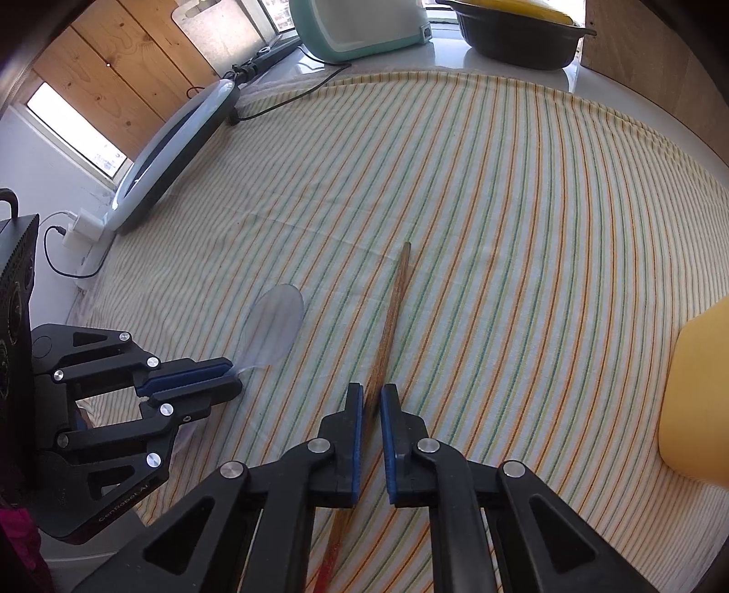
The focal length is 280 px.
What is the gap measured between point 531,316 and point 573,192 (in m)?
0.094

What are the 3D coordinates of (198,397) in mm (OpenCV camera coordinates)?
(-87, 42, 123)

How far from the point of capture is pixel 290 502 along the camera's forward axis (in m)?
0.056

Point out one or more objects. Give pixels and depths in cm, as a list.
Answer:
- wooden chopstick (394, 301): 13.8 cm

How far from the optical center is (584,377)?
0.337ft

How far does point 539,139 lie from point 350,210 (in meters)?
0.151

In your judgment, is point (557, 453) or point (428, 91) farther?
point (428, 91)

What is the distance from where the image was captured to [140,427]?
89 mm

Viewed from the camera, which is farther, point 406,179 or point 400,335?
point 406,179

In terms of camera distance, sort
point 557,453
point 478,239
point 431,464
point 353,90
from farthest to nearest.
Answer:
point 353,90 → point 478,239 → point 557,453 → point 431,464

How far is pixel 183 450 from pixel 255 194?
195mm

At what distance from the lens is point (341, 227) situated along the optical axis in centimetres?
16.0

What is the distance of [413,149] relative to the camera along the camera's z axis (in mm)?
166

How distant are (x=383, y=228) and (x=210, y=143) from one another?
0.260 metres

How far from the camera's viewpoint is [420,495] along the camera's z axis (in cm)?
6.5

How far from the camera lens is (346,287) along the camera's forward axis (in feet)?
0.483

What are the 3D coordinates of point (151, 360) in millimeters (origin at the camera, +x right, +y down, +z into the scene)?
(-118, 24, 119)

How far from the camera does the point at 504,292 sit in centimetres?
12.6
